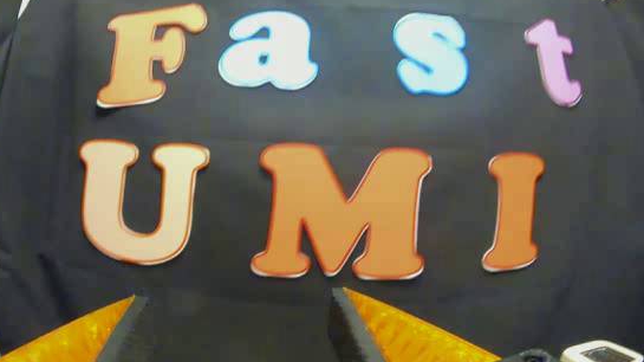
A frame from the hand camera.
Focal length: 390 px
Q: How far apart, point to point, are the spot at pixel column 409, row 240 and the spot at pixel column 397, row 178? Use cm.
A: 13.6 cm
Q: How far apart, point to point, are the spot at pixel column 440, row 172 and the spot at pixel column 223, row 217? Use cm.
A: 42.9 cm
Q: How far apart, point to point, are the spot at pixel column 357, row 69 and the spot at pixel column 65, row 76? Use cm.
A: 70.0 cm
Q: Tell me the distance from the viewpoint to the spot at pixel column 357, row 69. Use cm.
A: 72.7 cm
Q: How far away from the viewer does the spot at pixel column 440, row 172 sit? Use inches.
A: 28.2 in
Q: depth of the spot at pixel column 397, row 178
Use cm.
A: 70.4 cm
